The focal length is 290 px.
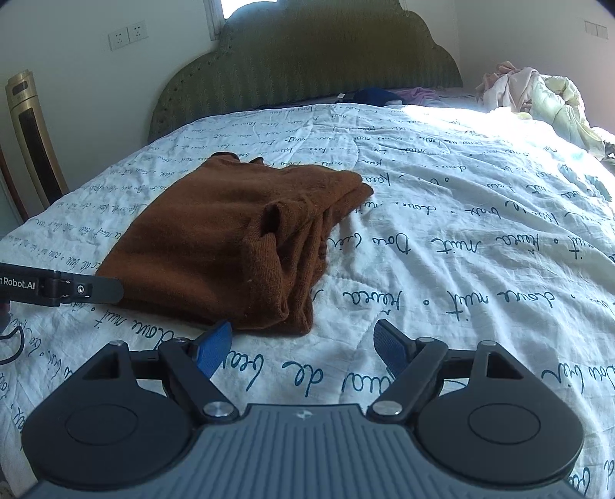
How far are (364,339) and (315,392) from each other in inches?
1.77

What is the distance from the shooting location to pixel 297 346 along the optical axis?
17.3 centimetres

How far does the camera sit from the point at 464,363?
8.0 centimetres

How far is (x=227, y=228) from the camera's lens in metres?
0.233

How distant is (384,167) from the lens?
373mm

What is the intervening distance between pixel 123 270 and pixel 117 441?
202 mm

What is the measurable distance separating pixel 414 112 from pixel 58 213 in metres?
0.833

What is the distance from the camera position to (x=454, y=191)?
11.44 inches

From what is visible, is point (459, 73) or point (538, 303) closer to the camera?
point (538, 303)

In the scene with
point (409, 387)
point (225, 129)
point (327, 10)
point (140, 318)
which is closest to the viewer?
point (409, 387)

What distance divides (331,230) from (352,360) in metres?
0.138

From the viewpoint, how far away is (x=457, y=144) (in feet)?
1.404

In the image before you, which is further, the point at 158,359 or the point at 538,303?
the point at 538,303

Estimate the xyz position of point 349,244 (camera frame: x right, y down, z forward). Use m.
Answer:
(0.039, -0.010, 0.243)

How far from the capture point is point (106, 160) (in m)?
0.999

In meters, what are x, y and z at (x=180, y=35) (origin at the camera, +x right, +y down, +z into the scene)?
(-0.531, -0.958, 0.888)

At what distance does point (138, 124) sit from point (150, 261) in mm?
1140

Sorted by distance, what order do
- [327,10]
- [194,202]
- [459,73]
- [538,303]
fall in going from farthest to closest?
1. [459,73]
2. [327,10]
3. [194,202]
4. [538,303]

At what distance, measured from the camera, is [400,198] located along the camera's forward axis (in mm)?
296

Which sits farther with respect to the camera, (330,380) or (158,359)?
(330,380)

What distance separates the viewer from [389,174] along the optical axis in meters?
0.339

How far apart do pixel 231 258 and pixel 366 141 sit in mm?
381

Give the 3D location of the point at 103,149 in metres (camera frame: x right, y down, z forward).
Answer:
(-0.870, -0.466, 0.971)
